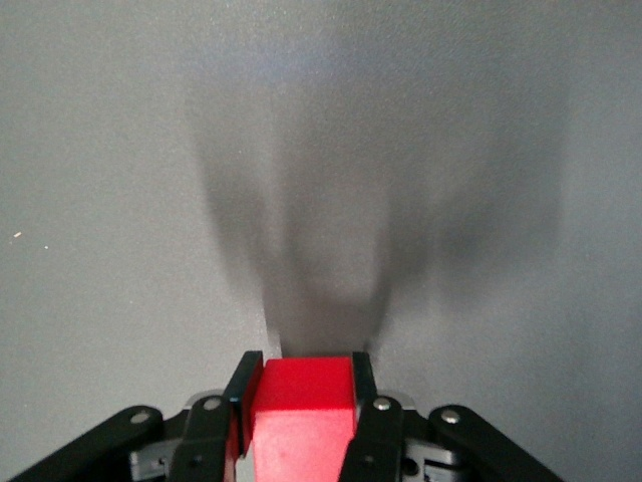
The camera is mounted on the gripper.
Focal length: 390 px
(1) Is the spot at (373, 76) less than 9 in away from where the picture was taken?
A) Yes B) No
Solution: A
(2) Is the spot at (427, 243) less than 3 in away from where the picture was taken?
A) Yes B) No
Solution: B
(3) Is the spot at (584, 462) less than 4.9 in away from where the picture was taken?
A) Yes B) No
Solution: B
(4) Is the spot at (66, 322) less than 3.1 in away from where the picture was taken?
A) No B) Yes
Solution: A
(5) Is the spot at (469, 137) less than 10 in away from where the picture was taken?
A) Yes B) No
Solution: A
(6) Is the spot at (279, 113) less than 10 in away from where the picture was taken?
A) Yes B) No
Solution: A
